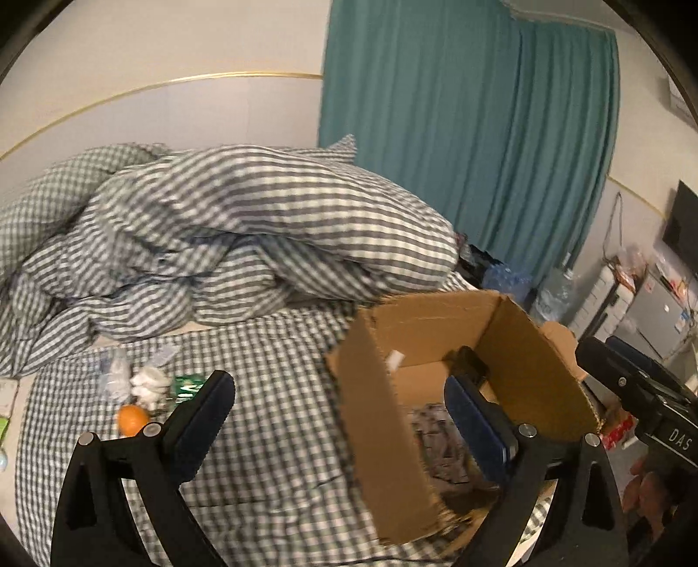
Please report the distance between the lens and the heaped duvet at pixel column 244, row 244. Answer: Roughly 45.6 centimeters from the viewpoint.
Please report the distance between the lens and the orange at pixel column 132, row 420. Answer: Roughly 27.4 centimeters from the viewpoint.
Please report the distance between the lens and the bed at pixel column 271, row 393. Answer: Roughly 38.9 centimeters from the viewpoint.
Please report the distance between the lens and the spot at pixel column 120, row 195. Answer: Roughly 30.2 centimeters from the viewpoint.
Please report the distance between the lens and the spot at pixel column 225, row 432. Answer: Roughly 32.9 centimeters from the viewpoint.
